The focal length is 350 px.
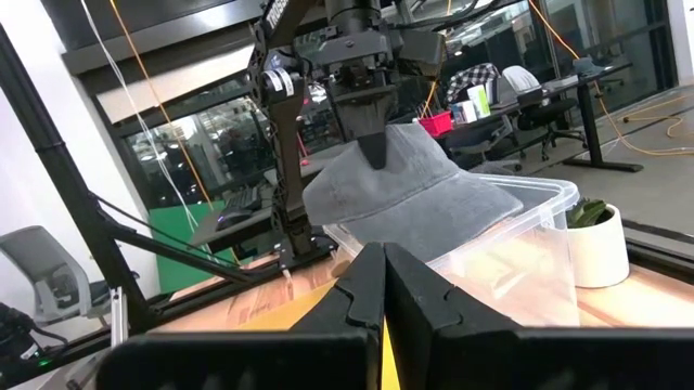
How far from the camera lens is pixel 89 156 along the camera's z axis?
270.3 cm

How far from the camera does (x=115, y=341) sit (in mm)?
656

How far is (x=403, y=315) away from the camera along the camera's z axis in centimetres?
7.8

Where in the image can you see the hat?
(418, 185)

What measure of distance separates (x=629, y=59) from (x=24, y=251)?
18.148ft

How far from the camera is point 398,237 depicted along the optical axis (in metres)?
0.317

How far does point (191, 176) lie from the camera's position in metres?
3.270

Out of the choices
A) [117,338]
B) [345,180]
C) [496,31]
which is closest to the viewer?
[345,180]

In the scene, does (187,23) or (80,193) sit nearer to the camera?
(80,193)

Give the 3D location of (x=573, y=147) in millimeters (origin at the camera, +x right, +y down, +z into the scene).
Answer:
(2171, -481, 3411)

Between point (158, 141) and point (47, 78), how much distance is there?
86.6 centimetres

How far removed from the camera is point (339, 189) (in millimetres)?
366

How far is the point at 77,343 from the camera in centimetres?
78.2

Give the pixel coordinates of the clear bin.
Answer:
[530,211]

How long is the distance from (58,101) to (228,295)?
2.814 meters

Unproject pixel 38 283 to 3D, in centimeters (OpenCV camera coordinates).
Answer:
(-151.8, 41.9, 167.1)

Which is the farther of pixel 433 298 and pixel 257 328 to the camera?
pixel 257 328

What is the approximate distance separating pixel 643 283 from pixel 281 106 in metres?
0.539

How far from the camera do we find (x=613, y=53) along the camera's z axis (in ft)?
12.741
